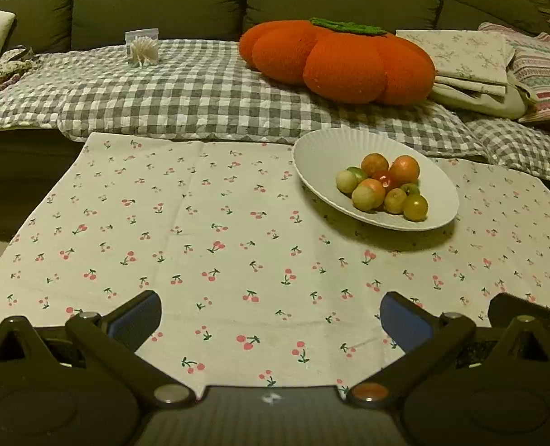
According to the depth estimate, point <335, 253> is 32.6 centimetres from the camera.
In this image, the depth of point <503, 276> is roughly 31.1 centimetres.
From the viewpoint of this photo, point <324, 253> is 32.1 centimetres away.
